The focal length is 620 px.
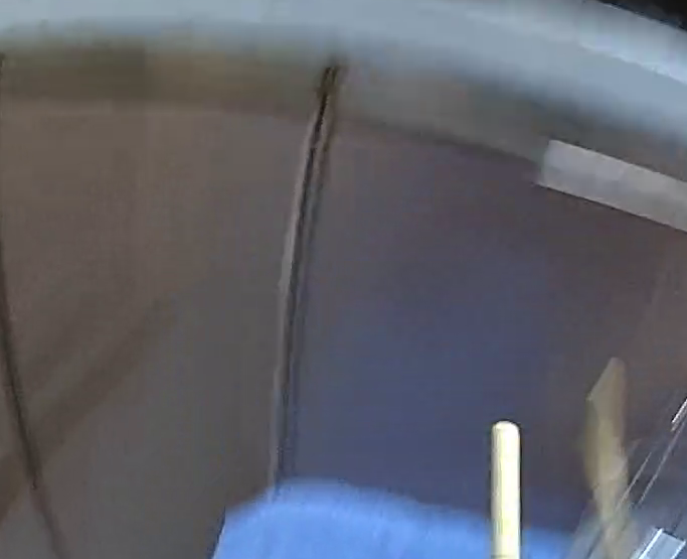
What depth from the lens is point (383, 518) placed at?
419mm

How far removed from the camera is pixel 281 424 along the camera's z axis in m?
0.440

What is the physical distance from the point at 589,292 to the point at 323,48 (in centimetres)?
21.0

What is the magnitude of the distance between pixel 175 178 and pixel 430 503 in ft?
0.964

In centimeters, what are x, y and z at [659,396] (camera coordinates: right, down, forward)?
(20.3, 7.0, 35.6)

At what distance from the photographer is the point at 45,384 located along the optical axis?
0.488 m

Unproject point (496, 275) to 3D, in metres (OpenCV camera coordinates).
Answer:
(0.089, -0.003, 0.358)

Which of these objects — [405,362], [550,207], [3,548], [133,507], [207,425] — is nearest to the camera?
[550,207]

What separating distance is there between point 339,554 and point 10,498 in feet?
1.351

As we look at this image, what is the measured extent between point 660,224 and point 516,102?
0.351 ft

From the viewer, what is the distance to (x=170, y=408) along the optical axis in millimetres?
461

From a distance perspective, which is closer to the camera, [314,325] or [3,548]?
[314,325]

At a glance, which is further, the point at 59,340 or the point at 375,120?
the point at 59,340

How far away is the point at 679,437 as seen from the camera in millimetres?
362

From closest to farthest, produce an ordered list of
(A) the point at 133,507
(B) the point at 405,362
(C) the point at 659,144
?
(C) the point at 659,144, (B) the point at 405,362, (A) the point at 133,507

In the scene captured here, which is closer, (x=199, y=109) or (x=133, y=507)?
(x=199, y=109)

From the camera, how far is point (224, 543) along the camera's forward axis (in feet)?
1.270

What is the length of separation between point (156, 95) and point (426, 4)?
6.76 inches

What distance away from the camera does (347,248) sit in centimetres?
37.7

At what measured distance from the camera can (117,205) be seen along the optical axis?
15.99 inches

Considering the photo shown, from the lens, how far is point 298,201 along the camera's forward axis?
37.4 cm

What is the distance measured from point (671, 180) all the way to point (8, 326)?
1.642ft

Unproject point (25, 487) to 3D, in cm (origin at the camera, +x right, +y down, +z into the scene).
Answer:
(-34.0, 18.3, 55.5)
